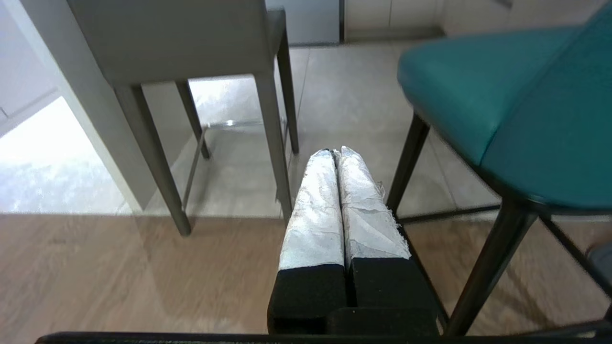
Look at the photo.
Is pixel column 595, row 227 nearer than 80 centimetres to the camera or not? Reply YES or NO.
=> NO
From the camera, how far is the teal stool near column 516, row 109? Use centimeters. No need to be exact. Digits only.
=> 32
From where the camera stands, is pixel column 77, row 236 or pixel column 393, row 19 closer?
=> pixel column 77, row 236
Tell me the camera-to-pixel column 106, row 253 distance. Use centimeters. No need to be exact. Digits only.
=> 102
